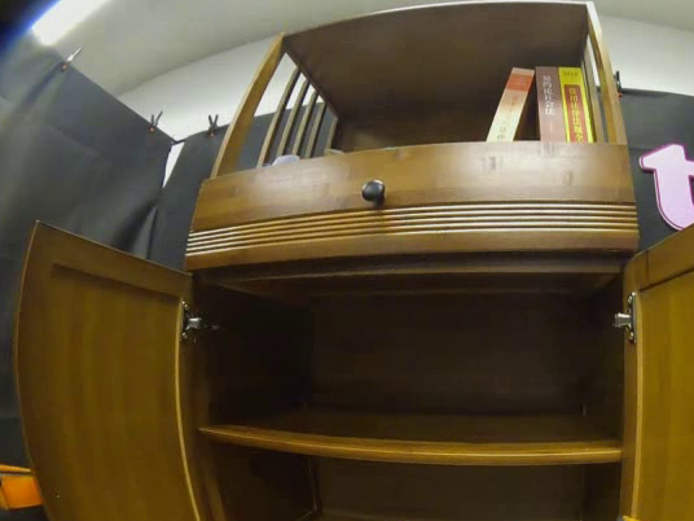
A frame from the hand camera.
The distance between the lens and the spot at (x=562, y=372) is 66 centimetres.
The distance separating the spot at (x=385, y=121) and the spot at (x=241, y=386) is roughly 80 centimetres.
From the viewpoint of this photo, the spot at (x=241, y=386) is 64 centimetres away.
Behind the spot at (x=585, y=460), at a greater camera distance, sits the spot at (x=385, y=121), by 73 centimetres.
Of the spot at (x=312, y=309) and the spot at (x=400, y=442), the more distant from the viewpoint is the spot at (x=312, y=309).
